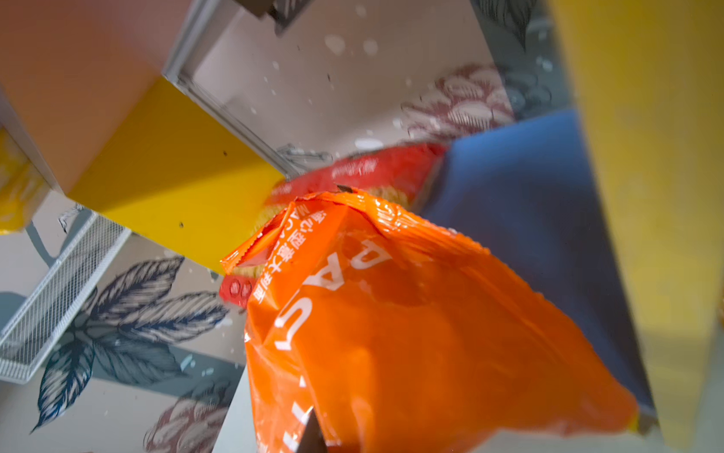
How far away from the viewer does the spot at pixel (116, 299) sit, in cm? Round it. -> It's 53 centimeters away.
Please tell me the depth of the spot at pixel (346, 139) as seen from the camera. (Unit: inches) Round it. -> Approximately 26 inches.
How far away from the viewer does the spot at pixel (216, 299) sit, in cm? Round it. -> The spot at pixel (216, 299) sits about 65 centimeters away.
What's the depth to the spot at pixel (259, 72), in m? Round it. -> Somewhere near 0.57 meters.
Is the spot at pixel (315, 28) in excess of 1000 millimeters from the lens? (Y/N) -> N
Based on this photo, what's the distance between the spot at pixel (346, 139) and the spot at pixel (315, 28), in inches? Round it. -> I get 9 inches.
